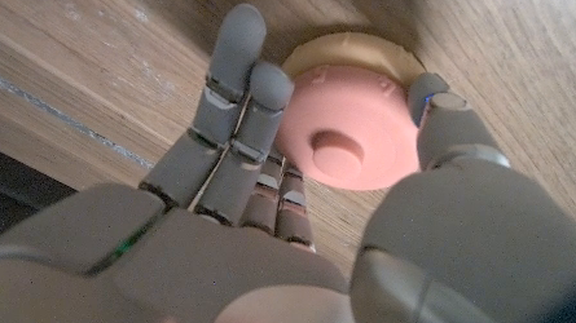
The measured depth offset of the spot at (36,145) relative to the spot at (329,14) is 0.240 meters.
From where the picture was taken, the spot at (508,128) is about 0.160 meters away.
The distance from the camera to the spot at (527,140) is 0.162 meters.
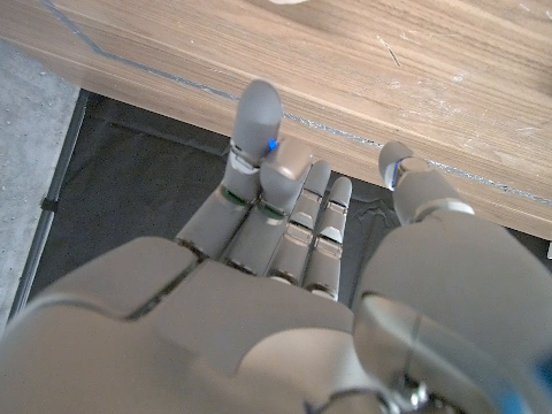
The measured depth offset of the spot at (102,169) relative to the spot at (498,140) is 0.404 meters.
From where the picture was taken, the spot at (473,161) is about 0.338 meters away.
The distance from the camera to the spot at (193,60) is 0.336 meters.
